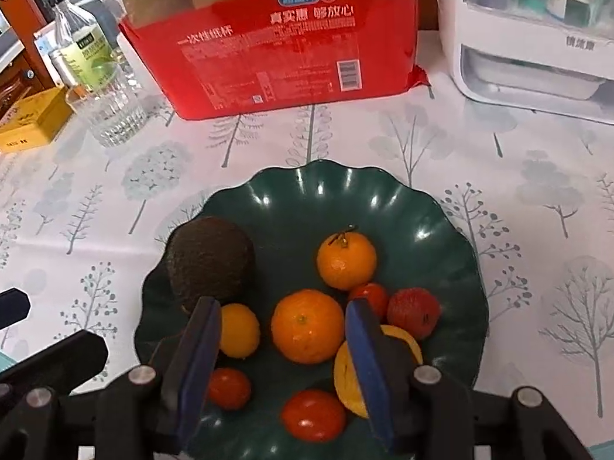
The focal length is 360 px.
Prompt: Scanning this photo from top to bottom, which of the yellow fruit @ (240, 323) or the avocado do you reach last?
A) the yellow fruit
B) the avocado
Response: A

Prompt: Suppose the image is cut down the middle and the two halves trade places. Would the avocado then sit in the left-hand half?
A) yes
B) no
Response: B

Prompt: To shove the avocado toward the middle of the image, which side of it do you press on, right or left?
A) right
B) left
Response: B

Prompt: If your eyes travel down the frame, which of the avocado or the yellow fruit @ (240, 323) is the final one they meet?
A) the yellow fruit
B) the avocado
Response: A

